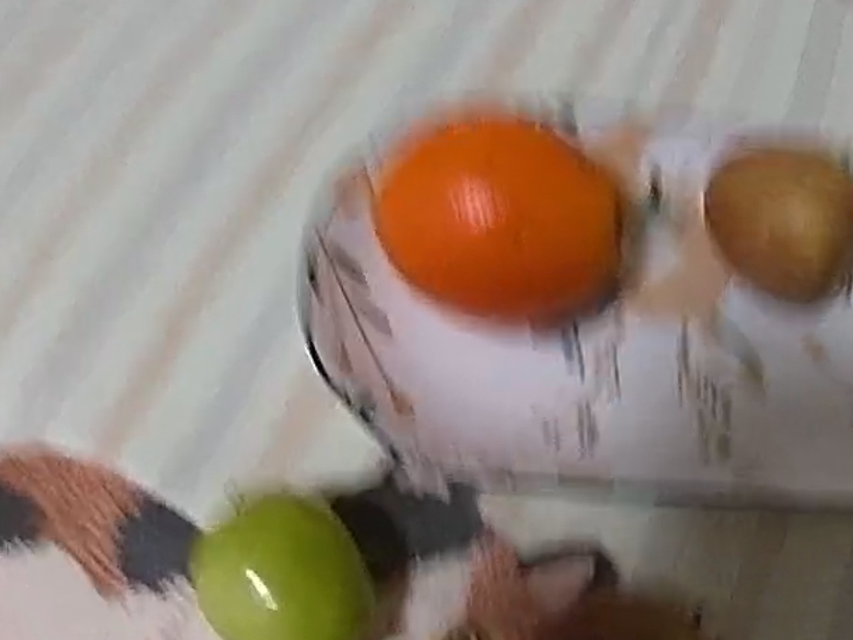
Prompt: Jaw opening for the large orange located at <490, 207>?
Response: 8.1 centimetres

Prompt: Please compute the straight-line distance between the large orange located at <490, 207> and the brown fruit located at <786, 213>.
Response: 10.6 centimetres

Prompt: Okay, the white floral plate versus the large orange located at <490, 207>: which one's closer to the camera?
Response: The large orange

